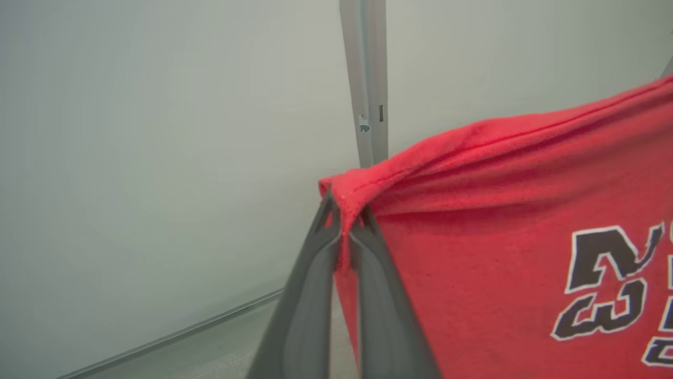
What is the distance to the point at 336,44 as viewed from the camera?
35.6cm

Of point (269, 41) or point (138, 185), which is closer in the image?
point (269, 41)

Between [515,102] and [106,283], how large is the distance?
0.920 m

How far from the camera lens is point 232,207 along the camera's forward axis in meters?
0.467

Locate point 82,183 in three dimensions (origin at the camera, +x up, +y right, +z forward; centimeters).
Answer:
(-0.4, -37.1, 35.9)

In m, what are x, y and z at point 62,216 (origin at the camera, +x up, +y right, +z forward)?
(-0.056, -0.427, 0.378)

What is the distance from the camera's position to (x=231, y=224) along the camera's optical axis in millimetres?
490

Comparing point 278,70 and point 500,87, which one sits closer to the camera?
point 278,70

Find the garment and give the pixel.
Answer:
(499, 237)

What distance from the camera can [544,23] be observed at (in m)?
0.449

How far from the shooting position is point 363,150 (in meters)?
0.485

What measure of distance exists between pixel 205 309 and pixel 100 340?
0.734ft

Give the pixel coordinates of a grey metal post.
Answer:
(365, 79)

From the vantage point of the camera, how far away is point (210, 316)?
2.073 feet

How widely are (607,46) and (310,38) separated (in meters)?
0.669

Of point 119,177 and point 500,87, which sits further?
point 500,87

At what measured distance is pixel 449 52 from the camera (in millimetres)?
429

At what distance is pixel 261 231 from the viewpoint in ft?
1.718

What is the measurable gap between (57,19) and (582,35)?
2.758ft
